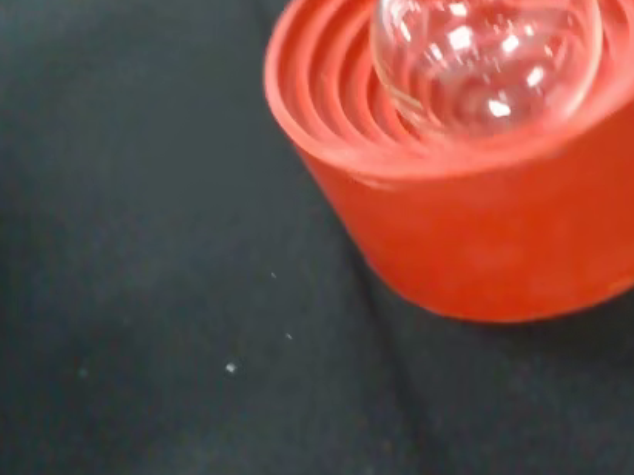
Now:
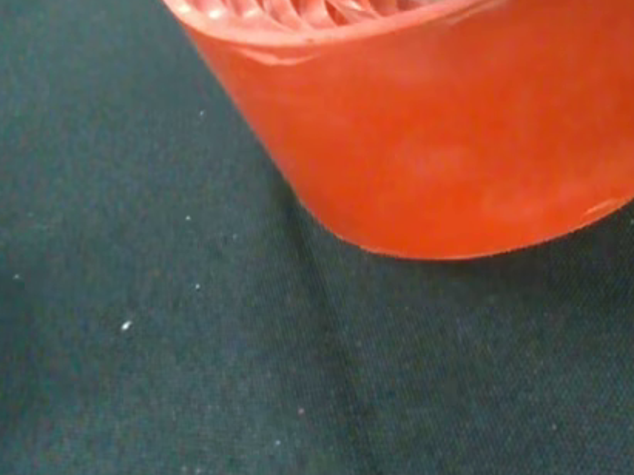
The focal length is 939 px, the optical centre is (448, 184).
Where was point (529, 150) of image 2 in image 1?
[568, 246]
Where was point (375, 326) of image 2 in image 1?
[441, 376]
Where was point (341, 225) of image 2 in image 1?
[409, 291]
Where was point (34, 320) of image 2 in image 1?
[149, 361]
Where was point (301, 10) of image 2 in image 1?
[375, 112]
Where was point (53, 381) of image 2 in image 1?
[173, 415]
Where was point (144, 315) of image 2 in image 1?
[245, 360]
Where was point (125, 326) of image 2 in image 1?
[229, 368]
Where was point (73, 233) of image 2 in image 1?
[172, 285]
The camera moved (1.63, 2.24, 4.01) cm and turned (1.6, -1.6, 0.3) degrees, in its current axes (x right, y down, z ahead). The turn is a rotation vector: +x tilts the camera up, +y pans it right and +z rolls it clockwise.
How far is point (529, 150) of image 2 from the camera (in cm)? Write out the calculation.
Match in image 1: (568, 246)
Lens distortion: small
Corrected for the turn = (568, 246) rotated by (-1.6, 1.6, -0.3) degrees = (595, 272)
Disparity in y = 272 - 150 = 122 px
Pixels from centre = 272 - 184 = 88 px
Depth = (focal length * move down - pixels from centre * move ahead) / disparity = (939 * 2.24 - 88 * 4.01) / 122 = (2103.36 - 352.88) / 122 = 1750.48 / 122 = 14.3 cm
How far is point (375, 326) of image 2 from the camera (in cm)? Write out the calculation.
Match in image 1: (441, 376)
Lens distortion: small
Corrected for the turn = (441, 376) rotated by (-1.6, 1.6, -0.3) degrees = (468, 403)
Disparity in x = 468 - 375 = 93 px
Pixels from centre = 468 - 448 = 20 px
Depth = (focal length * move right - pixels from centre * move ahead) / disparity = (939 * 1.63 - 20 * 4.01) / 93 = (1530.57 - 80.2) / 93 = 1450.37 / 93 = 15.6 cm
